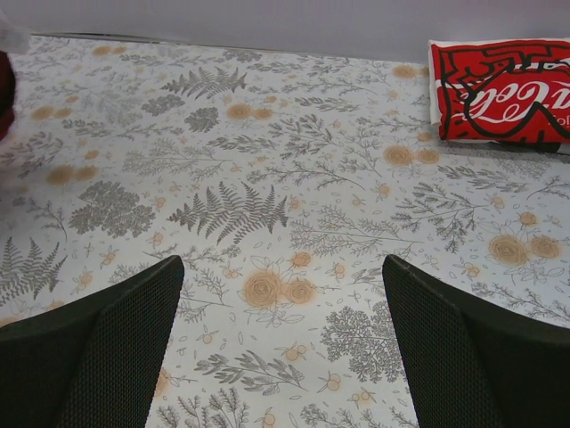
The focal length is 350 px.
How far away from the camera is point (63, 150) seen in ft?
1.802

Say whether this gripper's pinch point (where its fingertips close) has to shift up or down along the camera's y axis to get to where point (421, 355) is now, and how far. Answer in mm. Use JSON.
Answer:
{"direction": "down", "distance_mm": 23}

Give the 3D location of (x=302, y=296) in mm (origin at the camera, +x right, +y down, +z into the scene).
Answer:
(18, 85, 379)

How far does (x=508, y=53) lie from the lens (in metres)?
0.515

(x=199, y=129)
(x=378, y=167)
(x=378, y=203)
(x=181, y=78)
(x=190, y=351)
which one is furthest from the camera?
(x=181, y=78)

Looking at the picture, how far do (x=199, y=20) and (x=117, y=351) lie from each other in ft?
2.484

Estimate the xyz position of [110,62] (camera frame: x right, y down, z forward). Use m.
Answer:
(-0.349, -0.310, 0.692)

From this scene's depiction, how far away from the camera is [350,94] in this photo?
570mm

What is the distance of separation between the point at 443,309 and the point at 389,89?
1.800 feet

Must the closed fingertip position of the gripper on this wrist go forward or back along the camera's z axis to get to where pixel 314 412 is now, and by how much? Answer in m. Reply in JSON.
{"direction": "forward", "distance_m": 0.165}

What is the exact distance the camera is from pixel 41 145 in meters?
0.559

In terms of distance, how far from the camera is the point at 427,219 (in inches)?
16.60

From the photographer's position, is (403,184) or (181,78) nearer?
(403,184)

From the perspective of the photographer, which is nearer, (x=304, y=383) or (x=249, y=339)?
(x=304, y=383)

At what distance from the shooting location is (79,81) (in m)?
0.661

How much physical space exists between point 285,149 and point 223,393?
0.327 m

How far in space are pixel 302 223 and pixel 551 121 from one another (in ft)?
1.085

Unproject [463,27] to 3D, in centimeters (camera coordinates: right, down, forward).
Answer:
(29.5, -31.6, 57.3)

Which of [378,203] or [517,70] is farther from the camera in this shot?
[517,70]

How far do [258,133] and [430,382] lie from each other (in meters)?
0.476

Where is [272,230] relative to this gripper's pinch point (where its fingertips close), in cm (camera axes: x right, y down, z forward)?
(-1.5, -0.4, 28.1)

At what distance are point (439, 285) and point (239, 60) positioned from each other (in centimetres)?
65.0

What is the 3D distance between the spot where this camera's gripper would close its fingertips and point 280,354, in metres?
0.228

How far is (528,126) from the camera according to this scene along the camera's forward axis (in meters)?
0.429

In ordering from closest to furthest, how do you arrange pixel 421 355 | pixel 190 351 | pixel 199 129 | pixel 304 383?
pixel 421 355 → pixel 304 383 → pixel 190 351 → pixel 199 129

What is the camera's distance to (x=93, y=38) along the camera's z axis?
755 mm

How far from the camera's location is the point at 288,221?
436 mm
